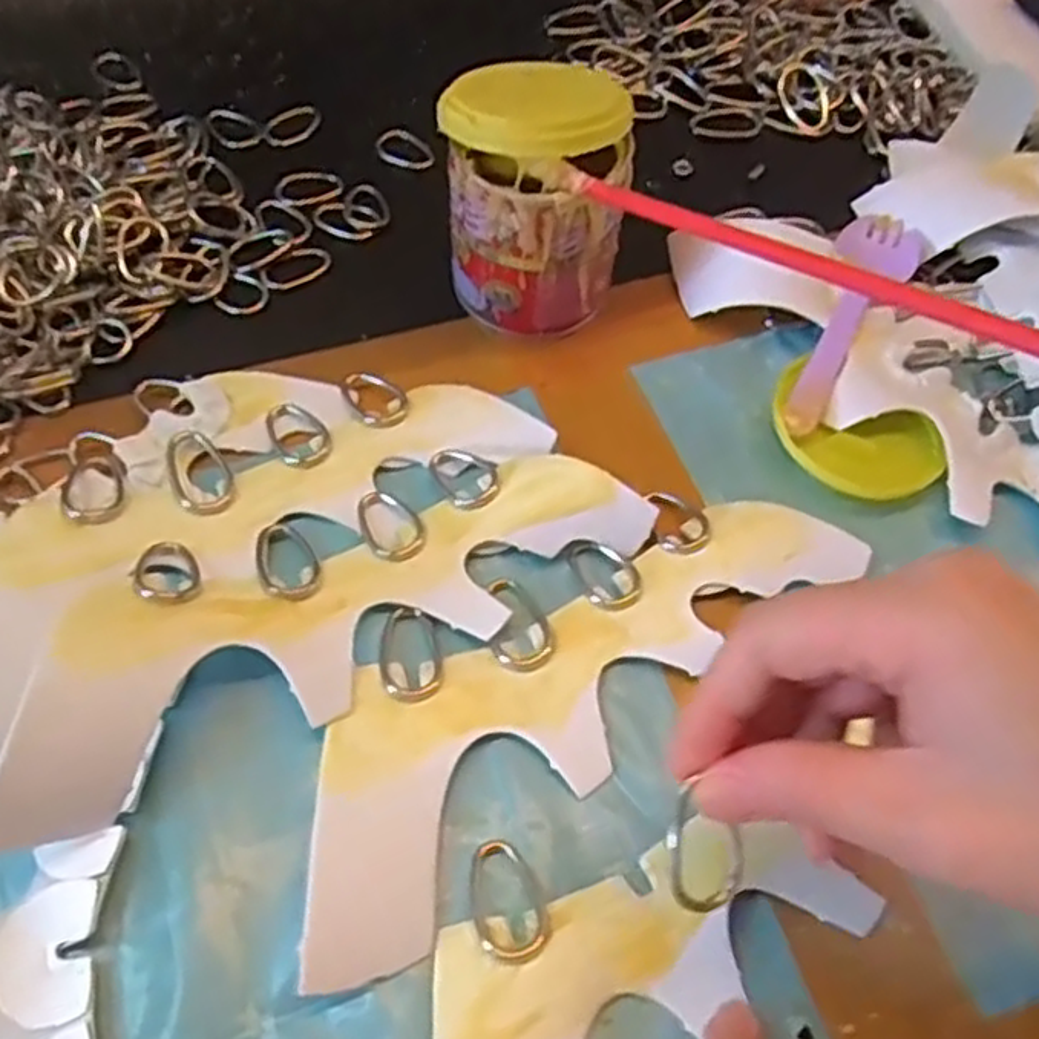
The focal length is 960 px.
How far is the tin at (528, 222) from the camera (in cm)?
36.0
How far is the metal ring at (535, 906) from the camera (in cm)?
27.1
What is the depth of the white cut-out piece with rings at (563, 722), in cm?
30.3
